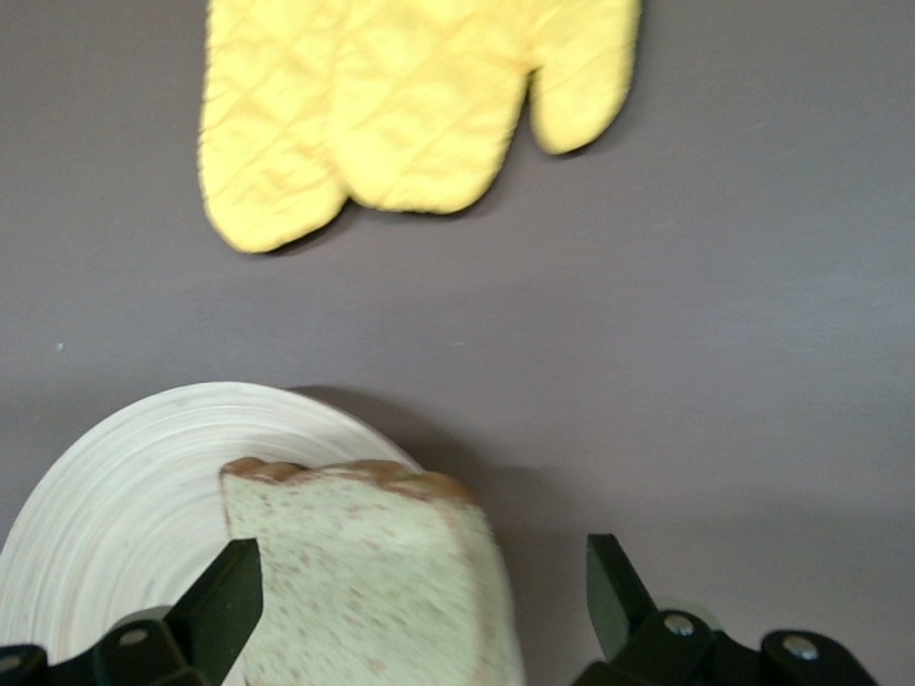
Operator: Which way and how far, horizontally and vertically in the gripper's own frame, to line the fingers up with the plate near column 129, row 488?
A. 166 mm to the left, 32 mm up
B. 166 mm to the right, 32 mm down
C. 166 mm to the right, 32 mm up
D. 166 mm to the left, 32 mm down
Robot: D.
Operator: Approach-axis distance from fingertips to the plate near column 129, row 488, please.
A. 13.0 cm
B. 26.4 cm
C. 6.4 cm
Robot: A.
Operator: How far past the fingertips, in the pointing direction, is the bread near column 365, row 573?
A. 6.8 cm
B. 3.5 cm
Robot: A.
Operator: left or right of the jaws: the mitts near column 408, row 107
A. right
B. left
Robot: B.
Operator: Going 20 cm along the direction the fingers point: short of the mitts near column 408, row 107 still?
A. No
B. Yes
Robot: A.
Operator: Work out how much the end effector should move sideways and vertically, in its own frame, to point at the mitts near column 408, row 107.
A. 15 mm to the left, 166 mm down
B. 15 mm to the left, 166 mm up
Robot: B.
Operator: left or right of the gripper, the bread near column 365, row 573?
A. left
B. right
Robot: A.
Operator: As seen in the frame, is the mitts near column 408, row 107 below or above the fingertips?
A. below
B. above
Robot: B.
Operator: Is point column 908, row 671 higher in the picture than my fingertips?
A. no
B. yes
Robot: A.
